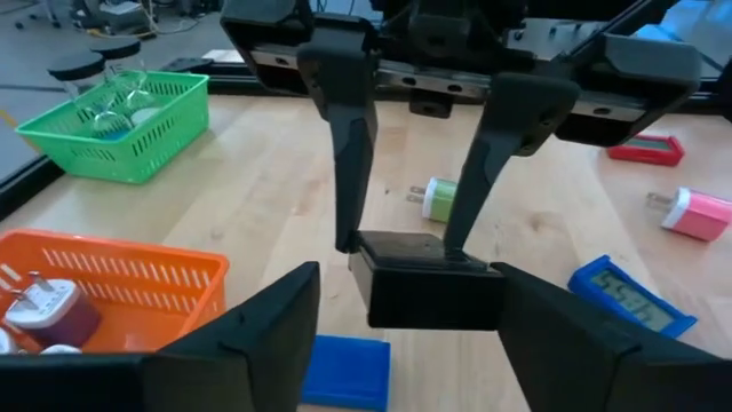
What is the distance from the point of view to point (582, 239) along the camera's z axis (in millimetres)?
290

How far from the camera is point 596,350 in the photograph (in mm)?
63

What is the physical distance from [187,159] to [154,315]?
7.77 inches

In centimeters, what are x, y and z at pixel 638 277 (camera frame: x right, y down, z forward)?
(19.2, 4.8, 26.1)

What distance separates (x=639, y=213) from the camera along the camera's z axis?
1.023ft

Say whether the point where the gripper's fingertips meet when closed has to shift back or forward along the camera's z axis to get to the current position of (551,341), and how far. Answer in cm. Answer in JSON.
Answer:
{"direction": "back", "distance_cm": 3.4}

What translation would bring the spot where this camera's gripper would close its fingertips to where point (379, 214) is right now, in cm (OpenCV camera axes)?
(-0.2, -1.5, 20.8)

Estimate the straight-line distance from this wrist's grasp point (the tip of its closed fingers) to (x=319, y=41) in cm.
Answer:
9.1

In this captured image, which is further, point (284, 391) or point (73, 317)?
point (73, 317)

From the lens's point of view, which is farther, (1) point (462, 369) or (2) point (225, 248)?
(2) point (225, 248)

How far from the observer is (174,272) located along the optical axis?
22.0 centimetres

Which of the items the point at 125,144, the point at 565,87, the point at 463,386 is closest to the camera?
the point at 565,87

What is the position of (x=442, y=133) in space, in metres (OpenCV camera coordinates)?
(0.082, -0.086, 0.417)

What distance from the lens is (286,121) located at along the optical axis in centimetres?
44.6

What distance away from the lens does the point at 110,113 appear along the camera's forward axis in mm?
375

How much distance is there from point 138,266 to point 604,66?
0.841 feet

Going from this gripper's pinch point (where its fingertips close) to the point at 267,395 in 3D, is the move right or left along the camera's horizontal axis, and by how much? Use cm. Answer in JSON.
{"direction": "left", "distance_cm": 2.9}

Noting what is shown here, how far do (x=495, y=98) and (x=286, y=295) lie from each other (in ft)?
0.327

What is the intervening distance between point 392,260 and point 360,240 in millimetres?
31

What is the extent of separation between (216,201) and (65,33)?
4639 mm

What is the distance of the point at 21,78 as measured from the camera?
2.765 metres

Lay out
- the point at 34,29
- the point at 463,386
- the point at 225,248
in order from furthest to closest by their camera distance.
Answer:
1. the point at 34,29
2. the point at 225,248
3. the point at 463,386

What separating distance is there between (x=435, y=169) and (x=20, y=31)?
516.9 centimetres

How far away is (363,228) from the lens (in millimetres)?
306

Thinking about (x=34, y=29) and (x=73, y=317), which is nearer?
(x=73, y=317)

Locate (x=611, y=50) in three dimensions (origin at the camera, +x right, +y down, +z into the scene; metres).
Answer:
(0.081, -0.053, 0.123)

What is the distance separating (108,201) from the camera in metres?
0.338
